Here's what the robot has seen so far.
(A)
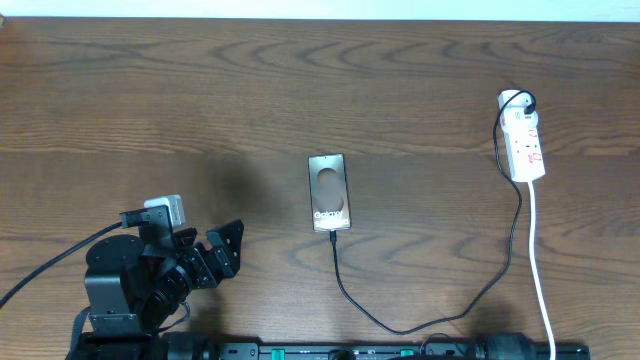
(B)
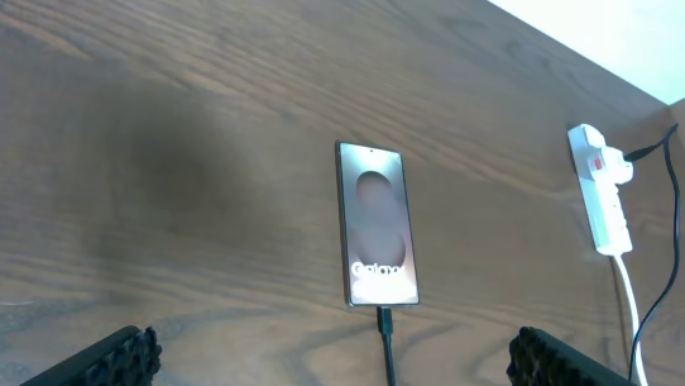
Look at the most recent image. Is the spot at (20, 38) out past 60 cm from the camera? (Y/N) N.
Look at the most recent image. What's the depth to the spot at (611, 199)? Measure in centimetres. 61.4
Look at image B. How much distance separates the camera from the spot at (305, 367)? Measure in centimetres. 32.1
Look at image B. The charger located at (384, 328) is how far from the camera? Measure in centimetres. 36.5
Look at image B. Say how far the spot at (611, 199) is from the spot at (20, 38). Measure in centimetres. 72.2
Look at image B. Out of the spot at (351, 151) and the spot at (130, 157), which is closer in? spot at (130, 157)
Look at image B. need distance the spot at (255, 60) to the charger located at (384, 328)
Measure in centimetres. 28.2
